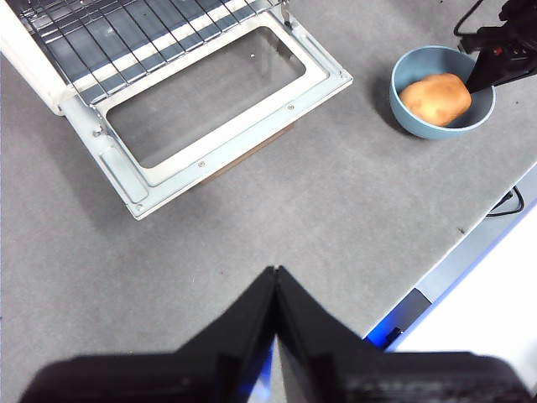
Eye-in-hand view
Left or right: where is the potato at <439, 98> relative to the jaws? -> The potato at <439, 98>? right.
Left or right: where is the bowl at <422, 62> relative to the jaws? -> The bowl at <422, 62>? right.
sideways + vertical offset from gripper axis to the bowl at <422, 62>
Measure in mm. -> It's 182 millimeters to the right and 67 millimeters up in the gripper's frame.
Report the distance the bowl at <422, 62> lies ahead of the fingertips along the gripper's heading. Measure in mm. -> The bowl at <422, 62> is 400 millimeters ahead.
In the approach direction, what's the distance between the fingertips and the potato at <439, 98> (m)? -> Something like 0.355 meters.
